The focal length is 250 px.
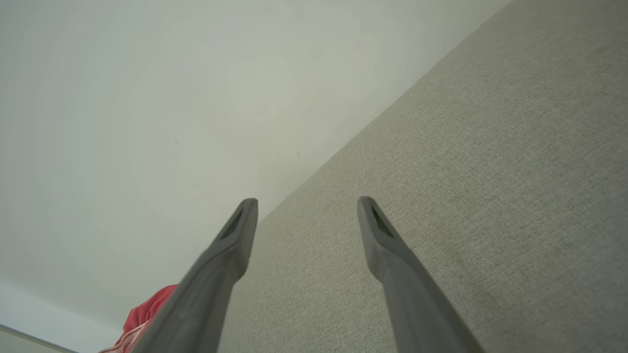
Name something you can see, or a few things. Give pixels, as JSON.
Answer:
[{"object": "garment", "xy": [142, 327]}]

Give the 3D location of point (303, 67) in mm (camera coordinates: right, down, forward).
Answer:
(-23, -241, 551)

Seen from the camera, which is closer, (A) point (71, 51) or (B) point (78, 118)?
(A) point (71, 51)

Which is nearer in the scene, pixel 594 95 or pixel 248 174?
pixel 594 95

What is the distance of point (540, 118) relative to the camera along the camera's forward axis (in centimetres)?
19.7

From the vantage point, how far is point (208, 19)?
0.50m

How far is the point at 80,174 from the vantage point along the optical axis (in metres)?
0.67

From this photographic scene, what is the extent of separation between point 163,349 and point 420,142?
0.960 feet

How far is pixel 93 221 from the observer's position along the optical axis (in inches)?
29.31

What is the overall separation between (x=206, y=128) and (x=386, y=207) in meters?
0.51

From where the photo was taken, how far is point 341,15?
0.51m

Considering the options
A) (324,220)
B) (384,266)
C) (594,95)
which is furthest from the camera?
(324,220)

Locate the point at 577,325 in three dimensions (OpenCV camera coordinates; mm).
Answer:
(135, 76, 118)

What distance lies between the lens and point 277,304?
0.956 ft

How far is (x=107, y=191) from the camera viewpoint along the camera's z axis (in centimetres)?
69.2

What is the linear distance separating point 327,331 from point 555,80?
29.9cm

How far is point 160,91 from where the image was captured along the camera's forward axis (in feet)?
1.85

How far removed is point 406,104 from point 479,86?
116mm
